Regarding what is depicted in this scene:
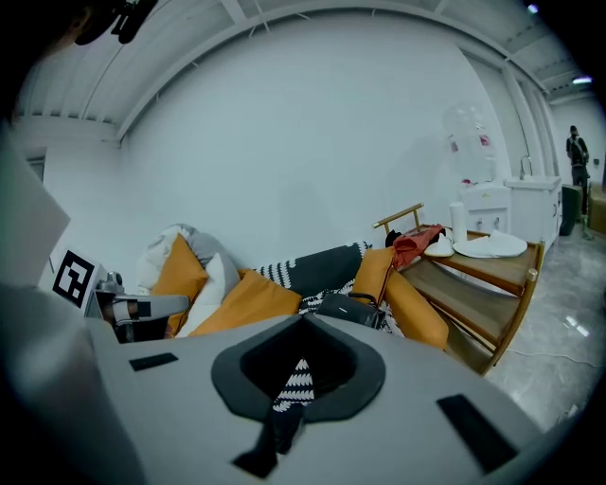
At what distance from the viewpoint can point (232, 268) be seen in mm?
746

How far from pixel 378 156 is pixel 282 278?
980 mm

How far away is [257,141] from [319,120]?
0.42 m

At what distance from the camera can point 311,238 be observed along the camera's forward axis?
2.992ft

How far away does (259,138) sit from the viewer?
2.565 ft

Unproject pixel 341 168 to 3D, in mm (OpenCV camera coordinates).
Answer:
(225, -454, 787)

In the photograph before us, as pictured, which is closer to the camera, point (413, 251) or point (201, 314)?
point (413, 251)

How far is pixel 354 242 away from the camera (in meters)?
0.88

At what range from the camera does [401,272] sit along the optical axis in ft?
2.52

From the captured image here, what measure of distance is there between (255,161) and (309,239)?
0.61 m

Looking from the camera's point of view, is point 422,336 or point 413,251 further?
point 413,251

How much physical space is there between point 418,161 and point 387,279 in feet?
2.60

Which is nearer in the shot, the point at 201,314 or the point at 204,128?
the point at 201,314

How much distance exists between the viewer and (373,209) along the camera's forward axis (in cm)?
82.2

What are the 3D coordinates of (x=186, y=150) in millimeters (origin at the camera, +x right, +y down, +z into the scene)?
(-924, -736, 816)

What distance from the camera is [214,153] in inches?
32.27

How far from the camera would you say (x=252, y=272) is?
845 millimetres

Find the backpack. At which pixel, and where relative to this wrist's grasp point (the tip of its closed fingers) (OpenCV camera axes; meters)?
[350, 310], offset (0.176, 0.185, 0.369)
